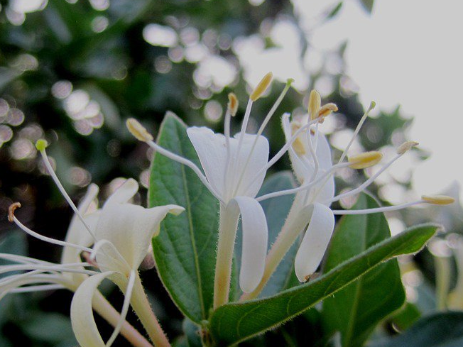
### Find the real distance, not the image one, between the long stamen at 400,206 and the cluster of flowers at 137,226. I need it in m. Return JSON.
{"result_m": 0.048}

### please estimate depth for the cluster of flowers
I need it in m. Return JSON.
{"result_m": 0.114}

